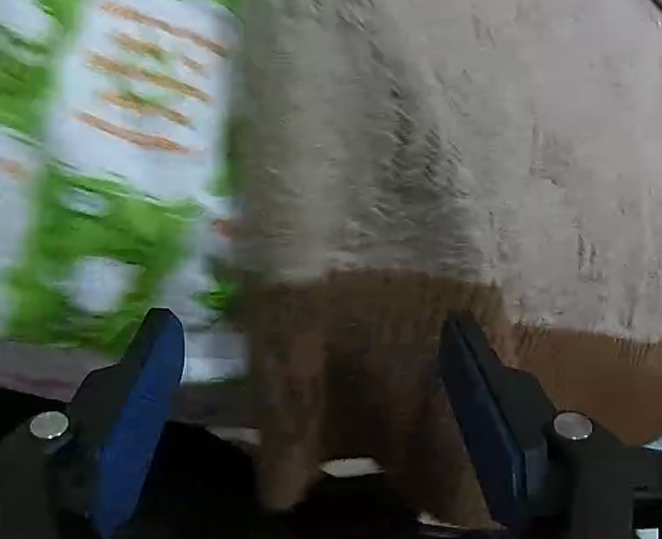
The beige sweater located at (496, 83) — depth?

around 18.0 centimetres

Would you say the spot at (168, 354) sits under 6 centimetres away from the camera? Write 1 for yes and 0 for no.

0

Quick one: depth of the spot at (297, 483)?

around 13.8 centimetres

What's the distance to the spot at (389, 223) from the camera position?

around 14.1 centimetres

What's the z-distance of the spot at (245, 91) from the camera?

around 12.9 centimetres

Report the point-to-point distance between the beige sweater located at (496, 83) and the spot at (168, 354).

around 14.7 centimetres

